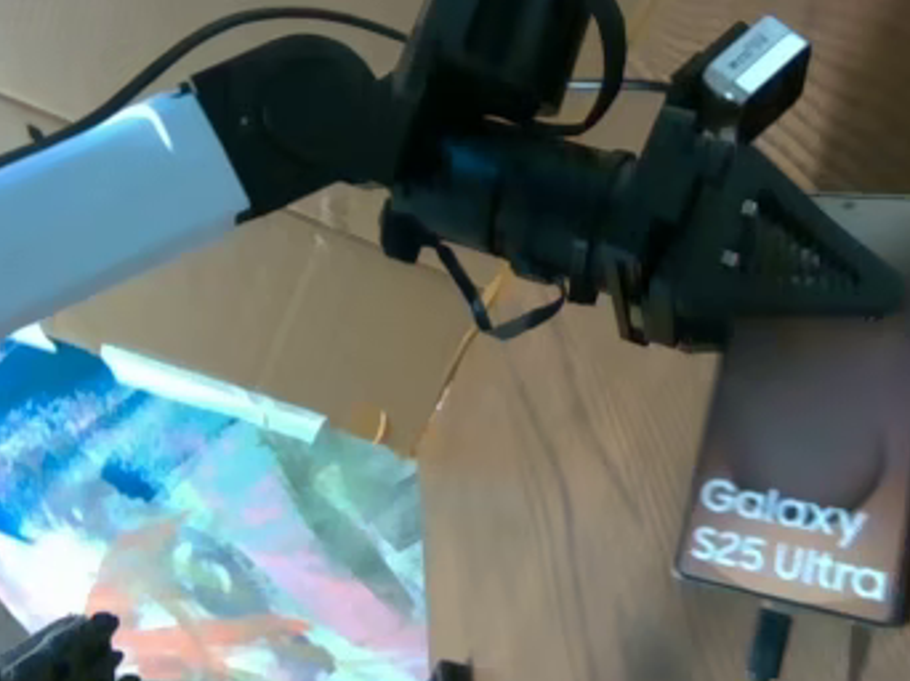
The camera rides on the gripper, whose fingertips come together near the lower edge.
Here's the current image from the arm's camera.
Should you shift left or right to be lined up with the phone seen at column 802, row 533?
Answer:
right
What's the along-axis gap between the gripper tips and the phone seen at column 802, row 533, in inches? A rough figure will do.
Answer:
approx. 7 inches
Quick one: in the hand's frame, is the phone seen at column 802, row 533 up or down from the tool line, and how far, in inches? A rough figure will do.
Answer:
down 5 inches
